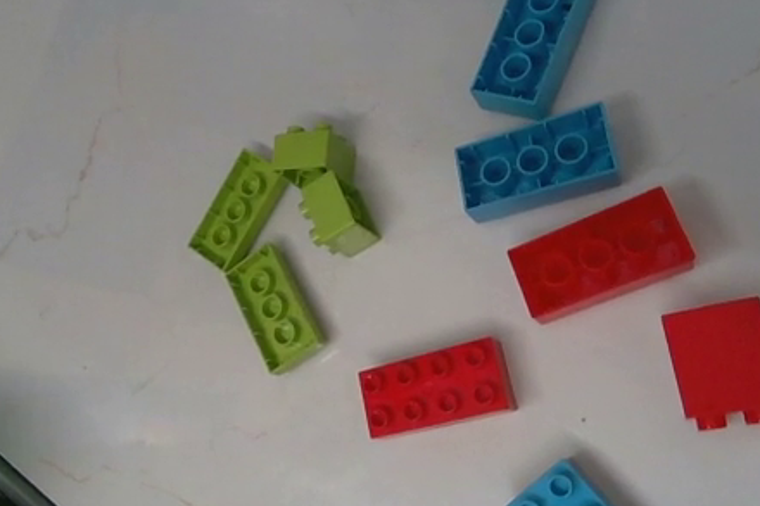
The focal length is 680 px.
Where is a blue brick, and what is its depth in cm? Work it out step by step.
Location: (551, 161)
Edge pixels: (462, 185), (612, 143)
Apparent size = sqrt((612 - 462)**2 + (185 - 143)**2) = 156 px
Real size ~ 6.3 cm
Depth = focal length * real size / apparent size = 680 * 6.3 / 156 = 27.5 cm
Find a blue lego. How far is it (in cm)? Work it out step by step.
Location: (532, 45)
Edge pixels: (497, 22), (572, 53)
Apparent size = sqrt((572 - 497)**2 + (53 - 22)**2) = 81 px
Real size ~ 3.6 cm
Depth = focal length * real size / apparent size = 680 * 3.6 / 81 = 30.2 cm
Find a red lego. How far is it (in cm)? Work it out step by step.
Location: (633, 244)
Edge pixels: (586, 217), (617, 294)
Apparent size = sqrt((617 - 586)**2 + (294 - 217)**2) = 83 px
Real size ~ 3.3 cm
Depth = focal length * real size / apparent size = 680 * 3.3 / 83 = 27.0 cm
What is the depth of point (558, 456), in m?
0.285
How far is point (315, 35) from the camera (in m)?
0.381
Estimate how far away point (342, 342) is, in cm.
34.3
